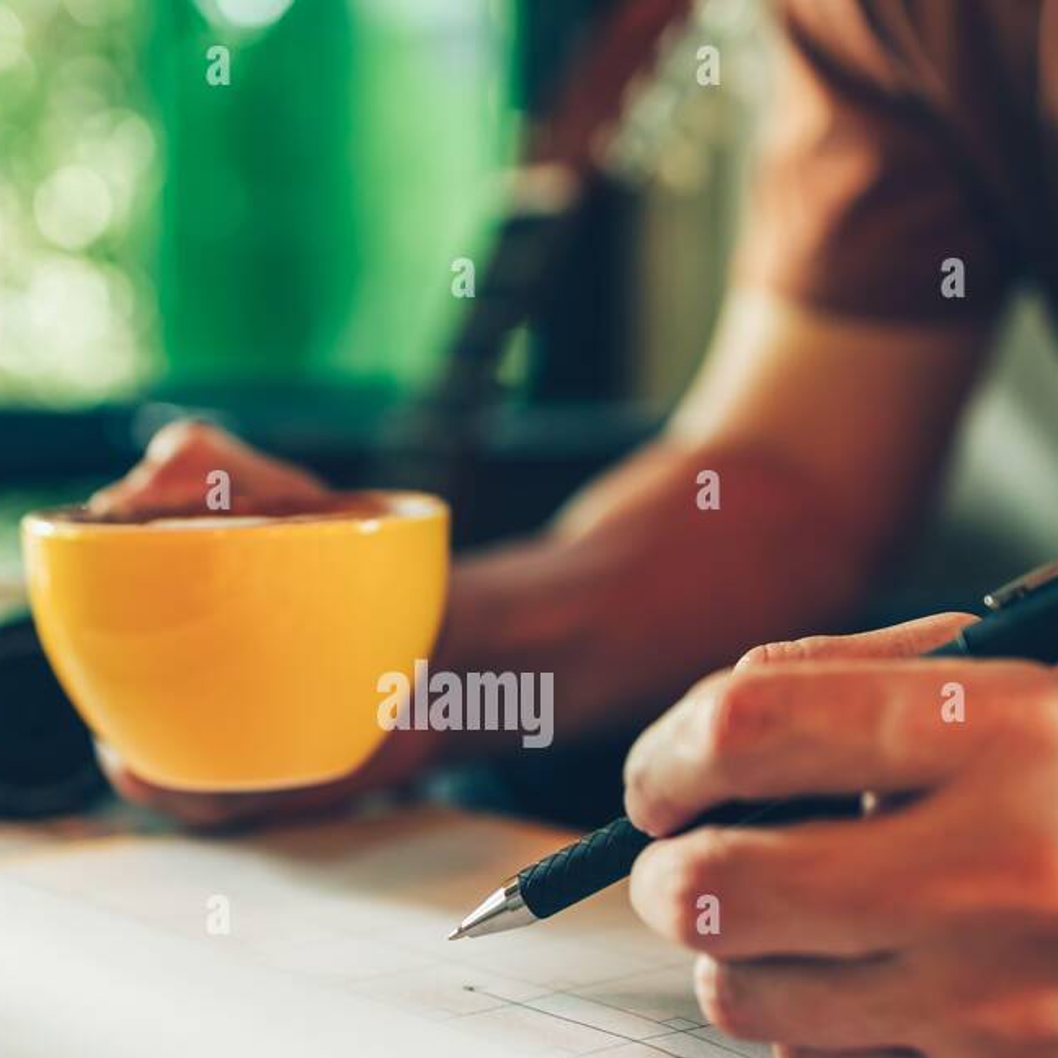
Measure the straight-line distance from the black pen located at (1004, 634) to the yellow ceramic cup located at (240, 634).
17.4cm

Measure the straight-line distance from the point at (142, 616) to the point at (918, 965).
19.6cm

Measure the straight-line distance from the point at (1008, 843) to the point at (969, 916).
1.3cm

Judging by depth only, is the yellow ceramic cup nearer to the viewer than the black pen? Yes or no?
no

